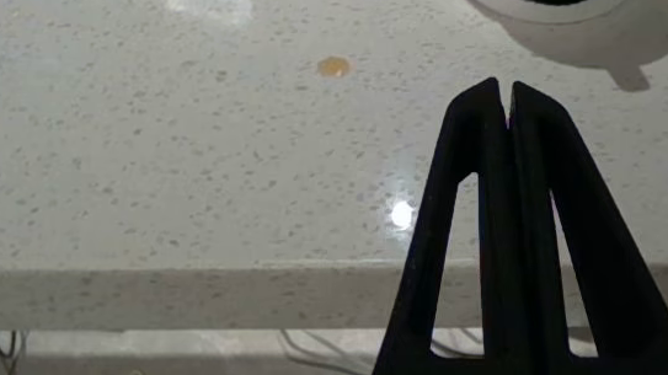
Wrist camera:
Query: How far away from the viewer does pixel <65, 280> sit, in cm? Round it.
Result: 31
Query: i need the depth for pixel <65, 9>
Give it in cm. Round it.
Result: 44
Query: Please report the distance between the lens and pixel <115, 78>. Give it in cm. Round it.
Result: 39
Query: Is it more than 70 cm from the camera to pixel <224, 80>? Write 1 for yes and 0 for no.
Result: 0
